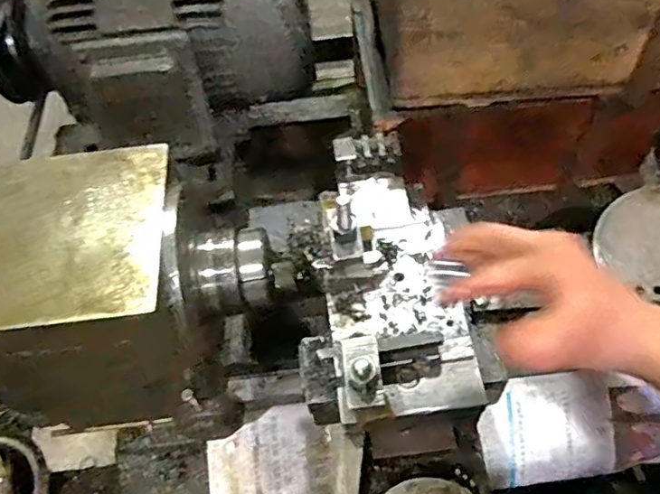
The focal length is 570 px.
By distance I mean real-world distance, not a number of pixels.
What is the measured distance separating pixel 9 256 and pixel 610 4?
0.572m

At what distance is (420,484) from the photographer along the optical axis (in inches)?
16.57

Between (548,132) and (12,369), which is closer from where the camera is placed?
(12,369)

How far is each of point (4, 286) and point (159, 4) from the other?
1.259ft

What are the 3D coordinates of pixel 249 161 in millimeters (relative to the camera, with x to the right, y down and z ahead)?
(-190, -199, 1381)

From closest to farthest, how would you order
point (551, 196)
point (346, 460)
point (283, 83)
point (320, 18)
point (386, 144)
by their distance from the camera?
point (346, 460), point (386, 144), point (283, 83), point (551, 196), point (320, 18)

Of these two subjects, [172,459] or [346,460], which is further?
[172,459]

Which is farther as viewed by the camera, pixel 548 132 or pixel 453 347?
pixel 548 132

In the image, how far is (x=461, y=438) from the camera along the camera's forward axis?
460mm

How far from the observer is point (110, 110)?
65.1cm

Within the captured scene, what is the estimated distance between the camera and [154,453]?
0.625 meters

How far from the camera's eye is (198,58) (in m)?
0.659

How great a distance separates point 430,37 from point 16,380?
490 mm

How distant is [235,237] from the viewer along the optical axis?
18.48 inches

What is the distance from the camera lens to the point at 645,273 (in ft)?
1.789

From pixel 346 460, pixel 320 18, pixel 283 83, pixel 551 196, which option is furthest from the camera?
pixel 320 18

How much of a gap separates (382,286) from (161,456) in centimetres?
33.4

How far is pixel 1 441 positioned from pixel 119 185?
1.110 ft

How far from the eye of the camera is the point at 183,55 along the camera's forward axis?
607 mm

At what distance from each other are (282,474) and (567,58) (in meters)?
0.532

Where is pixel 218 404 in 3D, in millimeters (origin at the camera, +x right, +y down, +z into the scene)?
(-102, 145, 520)

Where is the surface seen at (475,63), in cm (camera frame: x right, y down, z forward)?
(15.2, -18.9, 60.8)

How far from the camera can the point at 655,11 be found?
56.2cm
